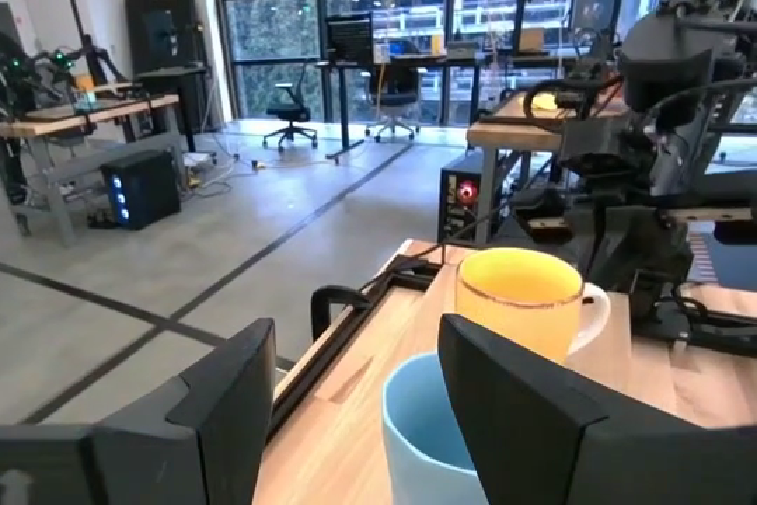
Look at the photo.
In the approach direction, what's the distance between the fingertips and the blue mug at x=428, y=435?
(a) 2.4 inches
(b) 4.7 inches
(c) 6.6 inches
(d) 3.3 inches
Answer: b
For the blue mug at x=428, y=435, what's the left/right correction for the gripper?
(a) left 2.3 inches
(b) right 2.3 inches
Answer: b
Need the vertical delta between the gripper's pointing axis and the blue mug at x=428, y=435 in tool coordinates.
(a) down 5.3 inches
(b) up 5.3 inches
Answer: a
